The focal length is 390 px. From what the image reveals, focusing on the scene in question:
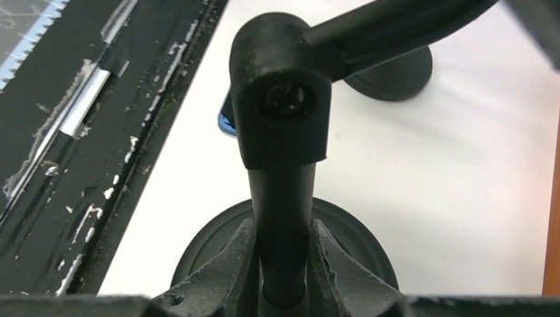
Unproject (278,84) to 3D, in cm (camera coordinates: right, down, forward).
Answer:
(0.0, -1.3, 7.1)

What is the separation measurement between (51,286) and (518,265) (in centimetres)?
37.4

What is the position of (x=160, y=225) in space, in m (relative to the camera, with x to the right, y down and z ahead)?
(-0.090, 0.051, 0.295)

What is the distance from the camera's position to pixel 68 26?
1.182 ft

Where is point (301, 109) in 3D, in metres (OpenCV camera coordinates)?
(0.004, -0.009, 0.076)

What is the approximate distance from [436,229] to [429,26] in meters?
0.306

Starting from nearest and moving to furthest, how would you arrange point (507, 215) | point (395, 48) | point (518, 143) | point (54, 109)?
1. point (395, 48)
2. point (54, 109)
3. point (507, 215)
4. point (518, 143)

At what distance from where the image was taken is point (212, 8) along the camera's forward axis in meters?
0.411

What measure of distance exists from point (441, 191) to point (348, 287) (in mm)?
308

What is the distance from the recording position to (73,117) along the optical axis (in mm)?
322

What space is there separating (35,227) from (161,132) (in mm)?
117

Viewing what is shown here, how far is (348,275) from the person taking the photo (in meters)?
0.089

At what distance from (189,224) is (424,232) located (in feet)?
0.656

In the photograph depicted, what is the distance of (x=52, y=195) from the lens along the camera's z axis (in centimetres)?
29.0

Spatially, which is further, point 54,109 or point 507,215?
point 507,215

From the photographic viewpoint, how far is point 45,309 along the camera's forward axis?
0.113 feet

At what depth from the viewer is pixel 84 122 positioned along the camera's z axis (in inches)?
12.71

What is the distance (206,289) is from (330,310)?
2.6 cm

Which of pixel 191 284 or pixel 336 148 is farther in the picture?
pixel 336 148

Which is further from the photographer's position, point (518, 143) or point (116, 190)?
point (518, 143)

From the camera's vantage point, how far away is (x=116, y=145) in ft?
1.046

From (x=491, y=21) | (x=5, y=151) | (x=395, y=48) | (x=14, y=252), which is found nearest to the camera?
(x=395, y=48)

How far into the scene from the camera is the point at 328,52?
71 mm
